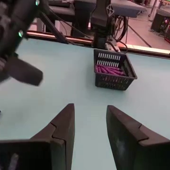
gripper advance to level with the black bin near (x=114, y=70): 38.4 cm
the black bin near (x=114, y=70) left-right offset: Right: 10.7 cm
